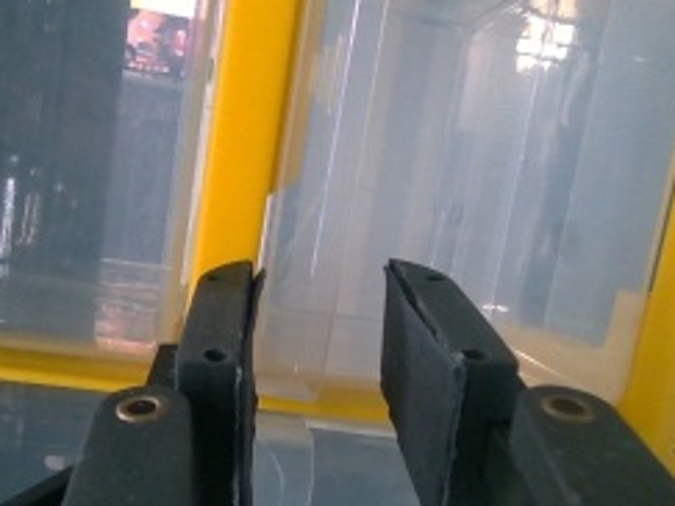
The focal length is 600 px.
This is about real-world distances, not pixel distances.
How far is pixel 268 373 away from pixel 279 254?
0.067 ft

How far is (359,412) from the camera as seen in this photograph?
0.106 m

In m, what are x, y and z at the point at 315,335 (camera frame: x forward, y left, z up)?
(0.102, 0.004, -0.014)

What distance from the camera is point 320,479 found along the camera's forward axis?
116 millimetres

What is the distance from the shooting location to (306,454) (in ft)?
0.338

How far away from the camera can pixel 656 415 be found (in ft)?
0.350

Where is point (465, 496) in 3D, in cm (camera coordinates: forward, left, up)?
(7.9, -1.6, -3.1)

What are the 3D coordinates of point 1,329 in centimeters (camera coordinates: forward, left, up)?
(10.7, 6.4, -1.5)

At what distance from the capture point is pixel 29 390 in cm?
10.3

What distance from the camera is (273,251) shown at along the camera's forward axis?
0.336 ft

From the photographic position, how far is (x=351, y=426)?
109 millimetres

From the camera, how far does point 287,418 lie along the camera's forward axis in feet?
0.353

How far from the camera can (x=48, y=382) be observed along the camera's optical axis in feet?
0.338
